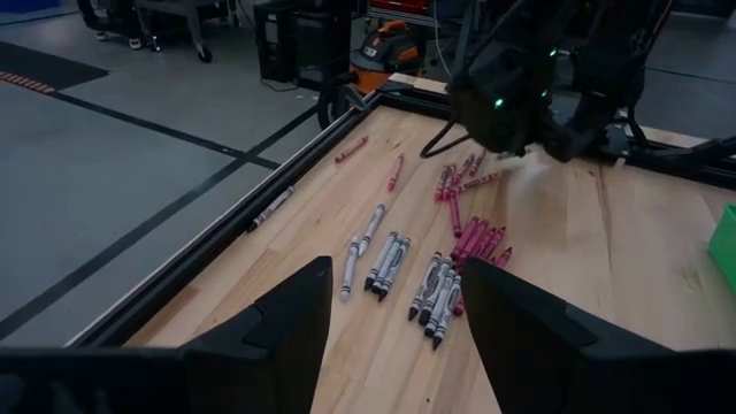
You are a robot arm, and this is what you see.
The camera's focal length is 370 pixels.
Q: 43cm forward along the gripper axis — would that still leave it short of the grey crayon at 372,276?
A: no
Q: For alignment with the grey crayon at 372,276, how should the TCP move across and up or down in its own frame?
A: left by 0.9cm, down by 13.1cm
